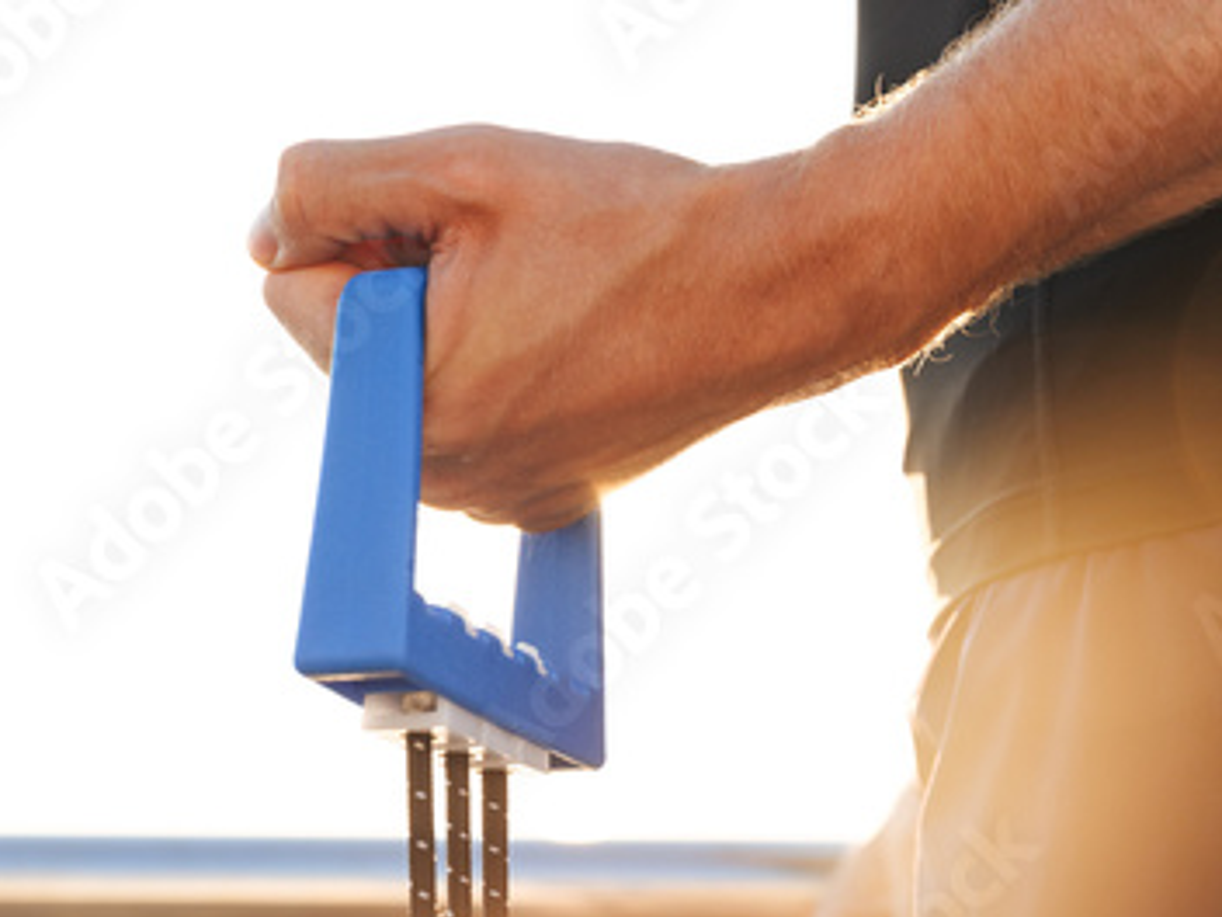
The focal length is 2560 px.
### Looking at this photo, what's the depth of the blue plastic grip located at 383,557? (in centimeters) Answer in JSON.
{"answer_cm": 54.3}

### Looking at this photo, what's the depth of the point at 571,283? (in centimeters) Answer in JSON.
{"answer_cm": 54.2}

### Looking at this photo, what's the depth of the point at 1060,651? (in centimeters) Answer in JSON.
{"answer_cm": 59.8}

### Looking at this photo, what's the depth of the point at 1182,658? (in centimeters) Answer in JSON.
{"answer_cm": 58.3}

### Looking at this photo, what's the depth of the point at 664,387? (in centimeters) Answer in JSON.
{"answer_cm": 55.0}

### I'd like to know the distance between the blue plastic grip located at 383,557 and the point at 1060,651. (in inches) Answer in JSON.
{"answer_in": 6.4}

